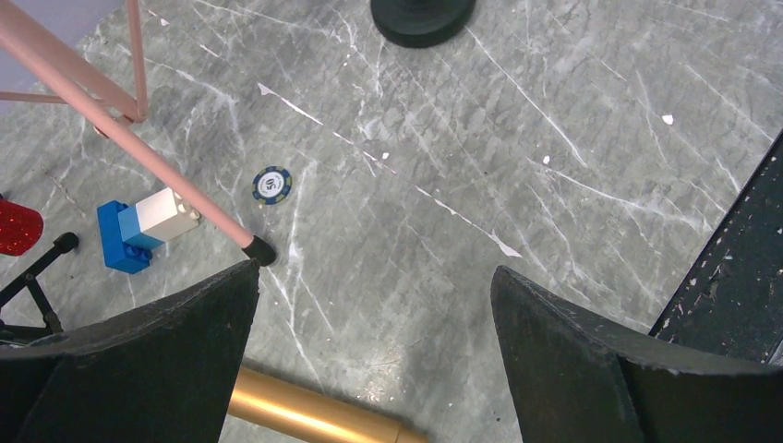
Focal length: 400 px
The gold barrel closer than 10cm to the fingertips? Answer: No
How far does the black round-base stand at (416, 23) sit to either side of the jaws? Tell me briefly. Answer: For the black round-base stand at (416, 23): 2.9cm to the right.
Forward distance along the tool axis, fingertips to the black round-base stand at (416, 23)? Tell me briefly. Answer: About 32.9cm along the axis.
